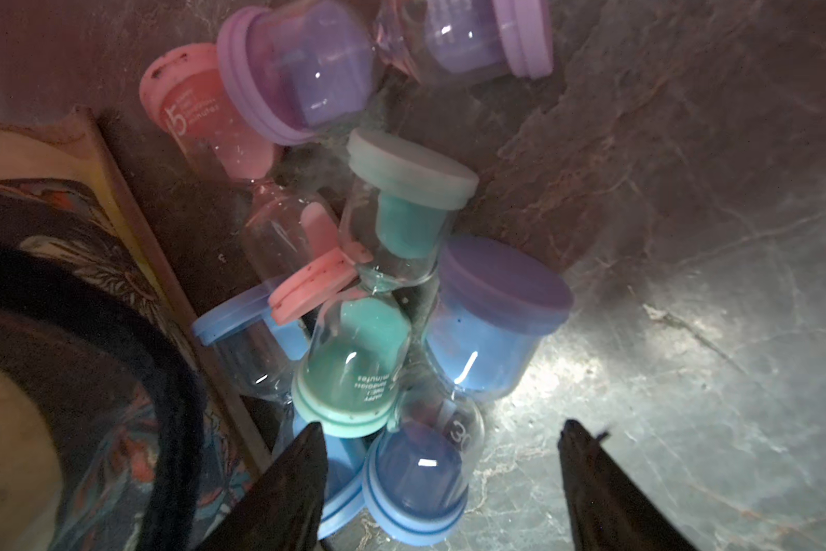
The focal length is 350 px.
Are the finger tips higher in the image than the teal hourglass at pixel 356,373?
No.
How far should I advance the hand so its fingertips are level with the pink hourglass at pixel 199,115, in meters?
0.073 m or so.
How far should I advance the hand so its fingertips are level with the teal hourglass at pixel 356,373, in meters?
0.035 m or so.
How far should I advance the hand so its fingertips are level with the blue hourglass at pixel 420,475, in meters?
0.018 m or so.
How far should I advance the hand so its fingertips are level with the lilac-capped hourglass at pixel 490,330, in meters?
0.016 m or so.
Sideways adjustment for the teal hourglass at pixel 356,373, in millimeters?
Probably 32 mm to the left.
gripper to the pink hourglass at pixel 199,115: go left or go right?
The pink hourglass at pixel 199,115? left.
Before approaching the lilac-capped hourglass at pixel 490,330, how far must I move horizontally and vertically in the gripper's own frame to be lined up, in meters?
You'd move 0.014 m to the right and 0.024 m up.
